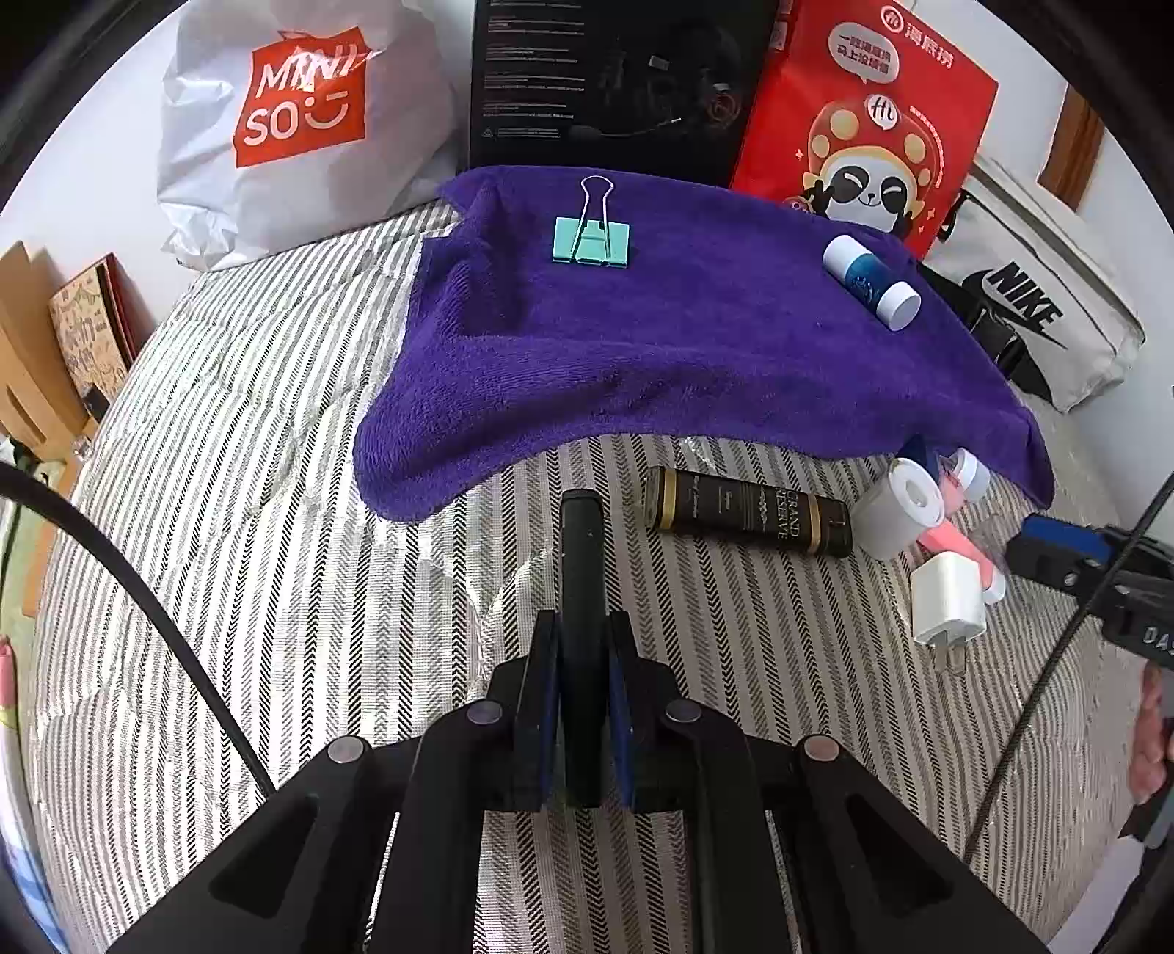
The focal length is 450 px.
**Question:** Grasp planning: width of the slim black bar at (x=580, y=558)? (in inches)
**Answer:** The real-world width of the slim black bar at (x=580, y=558) is close to 0.4 in.

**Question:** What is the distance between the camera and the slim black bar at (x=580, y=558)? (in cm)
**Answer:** The camera is separated from the slim black bar at (x=580, y=558) by 11.1 cm.

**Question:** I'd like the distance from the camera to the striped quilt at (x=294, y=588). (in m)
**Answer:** The z-distance from the camera to the striped quilt at (x=294, y=588) is 0.123 m.

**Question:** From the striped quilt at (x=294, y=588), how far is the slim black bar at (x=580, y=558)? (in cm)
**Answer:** As the crow flies, the striped quilt at (x=294, y=588) to the slim black bar at (x=580, y=558) is 9.4 cm.

